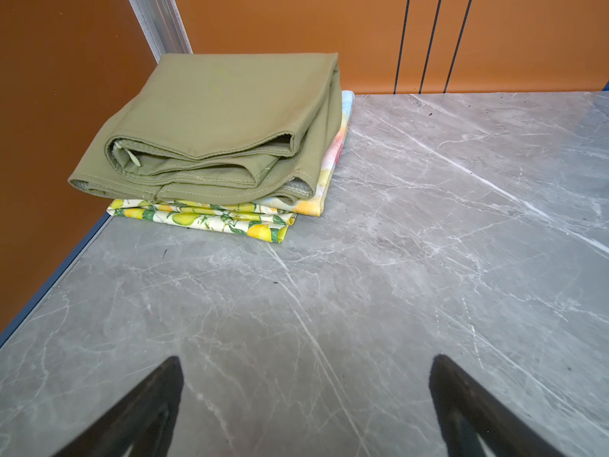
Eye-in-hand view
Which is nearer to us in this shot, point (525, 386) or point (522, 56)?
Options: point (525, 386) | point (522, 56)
point (525, 386)
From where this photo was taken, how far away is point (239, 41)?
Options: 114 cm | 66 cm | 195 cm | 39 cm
39 cm
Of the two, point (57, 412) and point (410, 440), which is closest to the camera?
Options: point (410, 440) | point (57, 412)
point (410, 440)
